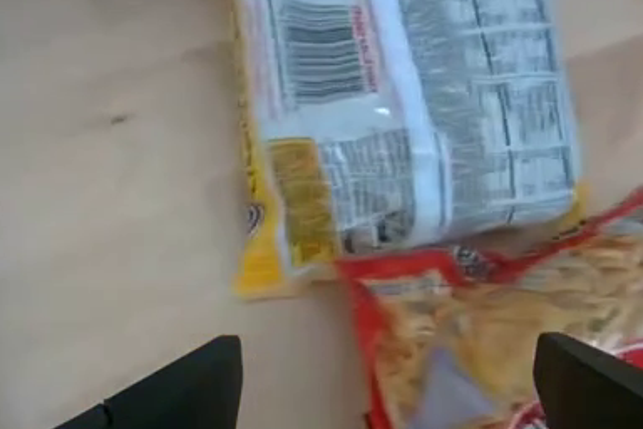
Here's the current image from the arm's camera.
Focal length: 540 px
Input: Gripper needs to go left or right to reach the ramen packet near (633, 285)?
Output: Right.
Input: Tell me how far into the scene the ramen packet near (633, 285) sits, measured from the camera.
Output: 15.7cm.
